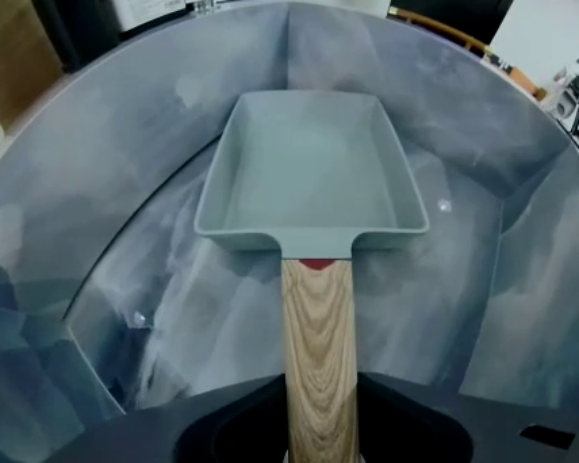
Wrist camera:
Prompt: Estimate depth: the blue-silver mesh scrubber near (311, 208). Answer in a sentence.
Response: This photo doesn't show any blue-silver mesh scrubber.

Prompt: At which pixel can you see a pan, and how far away, in millimetres?
Response: (311, 179), 173 millimetres

